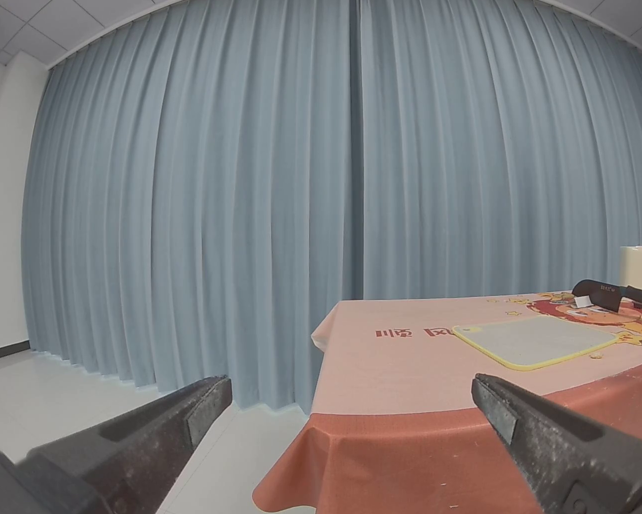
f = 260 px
Prompt: how far is it the point at <296, 260> to the point at <172, 218>
Use m. Tell me briefly.
Response: ~0.77 meters

Prompt: From where this photo was taken, how far away is the point at <145, 223> (m)? Tell me briefly.
Response: Somewhere near 1.38 meters.

Prompt: What is the true 3D distance from the point at <341, 349> to the point at <467, 238> (m)? Tell me briefly.
Response: Approximately 1.07 meters.

Prompt: Which is the closer of the two, the point at <341, 349> or the point at <172, 218>? Tell me briefly.
Response: Pretty sure it's the point at <341, 349>.

Prompt: nearer the camera? the point at <201, 337> or the point at <467, 238>
Tell me briefly.
Response: the point at <467, 238>

Prompt: How far into the scene is the point at <296, 260>, counting from the camera (m)? Tell me briefly.
Response: Depth: 1.26 meters.

Prompt: the camera and the point at <432, 167> more than 0.86 meters apart? Answer yes or no.
Response: yes

